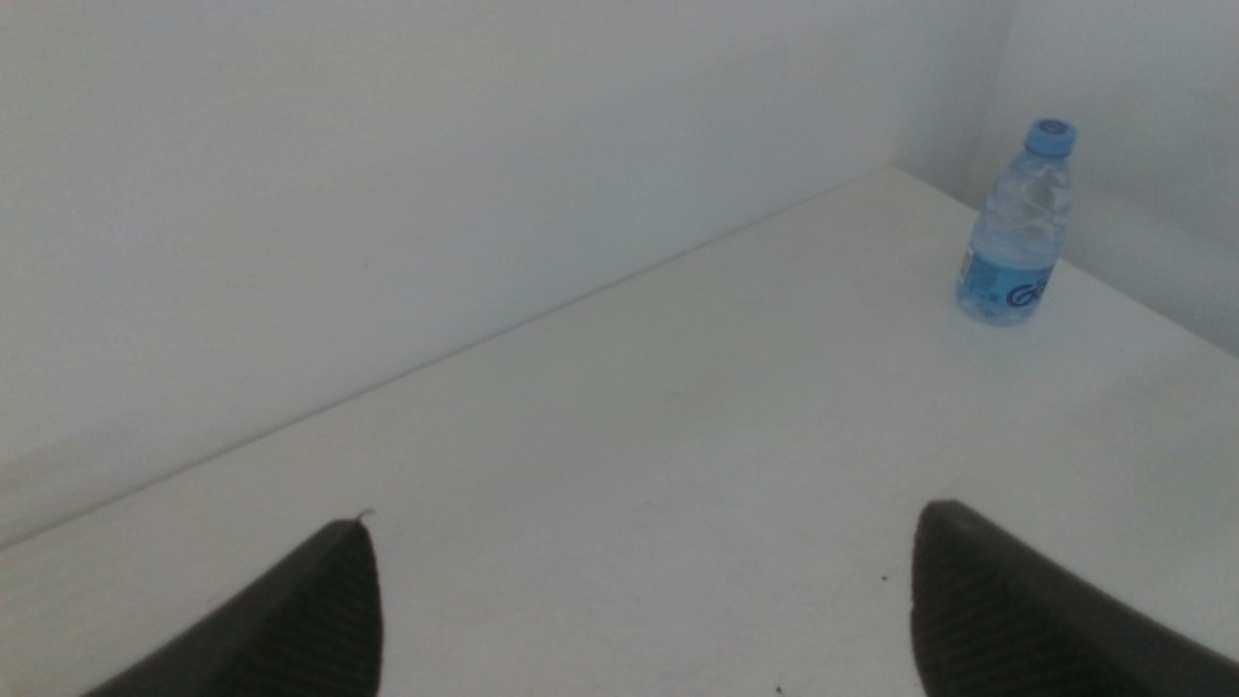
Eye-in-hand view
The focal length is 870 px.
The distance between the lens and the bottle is 65.4 centimeters.
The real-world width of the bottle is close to 6.1 centimeters.
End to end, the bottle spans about 16.0 centimeters.
